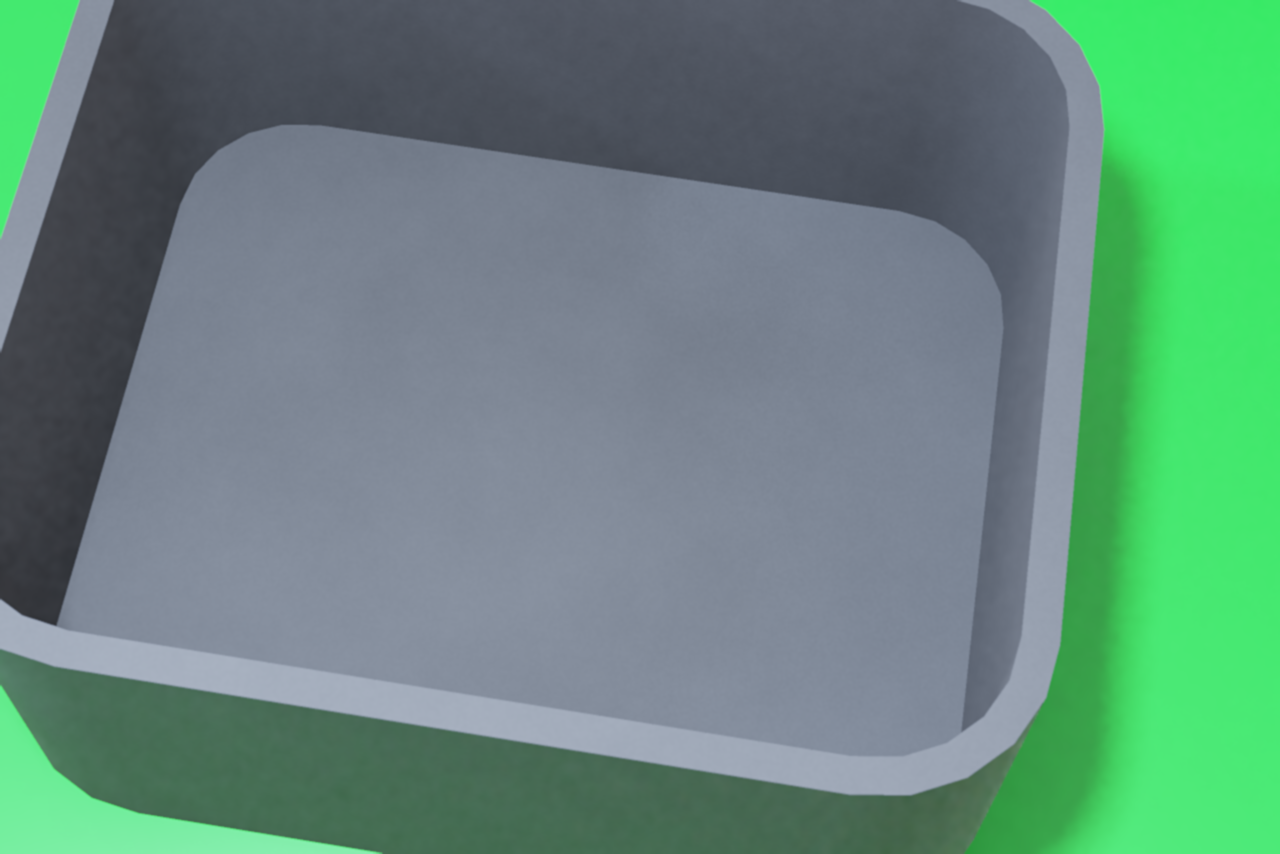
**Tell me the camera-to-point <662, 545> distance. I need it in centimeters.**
That's 45.0 centimetres.

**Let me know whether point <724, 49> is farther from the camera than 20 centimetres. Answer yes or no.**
Yes

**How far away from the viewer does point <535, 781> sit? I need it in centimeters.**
About 37.2 centimetres.

